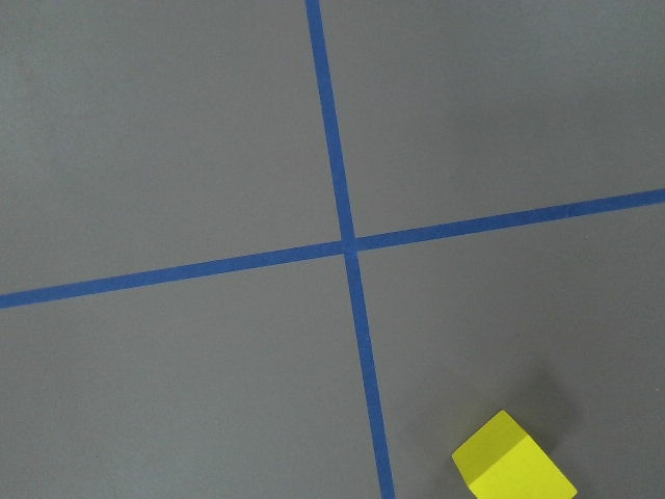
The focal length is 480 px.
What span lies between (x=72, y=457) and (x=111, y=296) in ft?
0.409

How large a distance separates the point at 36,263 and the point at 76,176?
7.1 cm

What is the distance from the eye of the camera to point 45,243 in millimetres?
358

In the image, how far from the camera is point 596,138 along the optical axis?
35.3 cm

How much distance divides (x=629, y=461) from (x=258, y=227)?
32.5 centimetres

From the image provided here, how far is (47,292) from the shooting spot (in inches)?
14.07

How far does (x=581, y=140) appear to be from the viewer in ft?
1.158

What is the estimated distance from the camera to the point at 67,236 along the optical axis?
1.173 ft

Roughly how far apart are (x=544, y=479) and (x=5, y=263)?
405 mm

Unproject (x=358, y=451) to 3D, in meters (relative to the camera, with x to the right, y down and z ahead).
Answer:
(0.020, 0.148, 0.357)

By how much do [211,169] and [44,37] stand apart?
0.159 metres

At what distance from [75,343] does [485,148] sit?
1.103 ft

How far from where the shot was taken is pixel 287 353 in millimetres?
357

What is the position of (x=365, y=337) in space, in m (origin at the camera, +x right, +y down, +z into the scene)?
(0.024, 0.063, 0.356)

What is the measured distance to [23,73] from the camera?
35.6 cm

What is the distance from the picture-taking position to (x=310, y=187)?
1.166 feet

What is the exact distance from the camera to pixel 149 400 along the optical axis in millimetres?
358

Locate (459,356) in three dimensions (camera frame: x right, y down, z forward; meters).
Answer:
(0.094, 0.077, 0.356)
